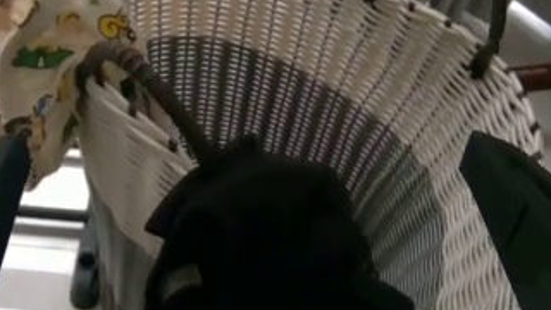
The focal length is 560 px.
**Question:** At what distance from the camera does pixel (186, 83) appear? Tell me briefly.
**Answer:** Maybe 73.8 cm.

**Question:** How far does pixel (95, 69) lie from the point of view of this shot? Tell me briefly.
**Answer:** That's 38.0 cm.

**Question:** Looking at this photo, is pixel (123, 105) farther from the camera than pixel (541, 26)? Answer yes or no.
**Answer:** no

**Question:** Depth check: is pixel (160, 285) in front of pixel (18, 61) from the camera's point of view? Answer yes or no.
**Answer:** yes

**Question:** camera to pixel (30, 262) distance pls
Tell me briefly.
**Answer:** 75.7 cm, roughly.

